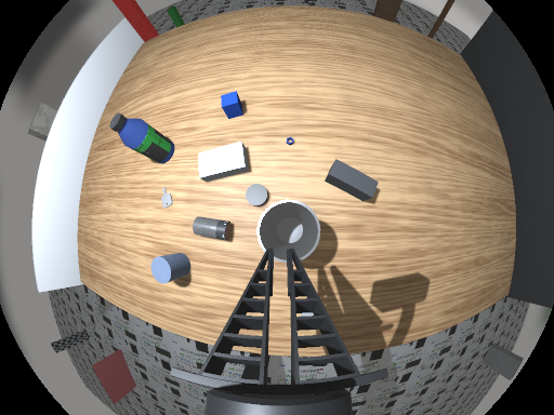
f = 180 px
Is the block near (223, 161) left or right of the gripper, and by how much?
Left: 3.9 inches.

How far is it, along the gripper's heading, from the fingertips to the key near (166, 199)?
7.1 inches.

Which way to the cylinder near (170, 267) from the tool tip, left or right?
Left.

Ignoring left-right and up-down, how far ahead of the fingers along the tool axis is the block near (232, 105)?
10.2 inches.

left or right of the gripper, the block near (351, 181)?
Right.

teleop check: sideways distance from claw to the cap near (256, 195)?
Left: 1.5 inches.

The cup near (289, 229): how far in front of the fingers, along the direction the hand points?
5.2 inches.

